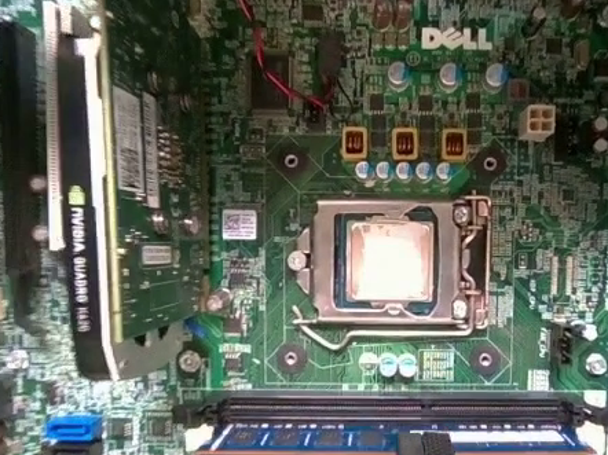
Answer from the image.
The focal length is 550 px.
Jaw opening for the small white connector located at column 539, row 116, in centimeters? 1.2cm
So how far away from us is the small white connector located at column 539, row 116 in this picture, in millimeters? 193mm
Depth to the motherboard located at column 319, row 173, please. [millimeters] 205mm
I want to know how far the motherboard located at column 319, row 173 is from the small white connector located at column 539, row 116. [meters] 0.082m
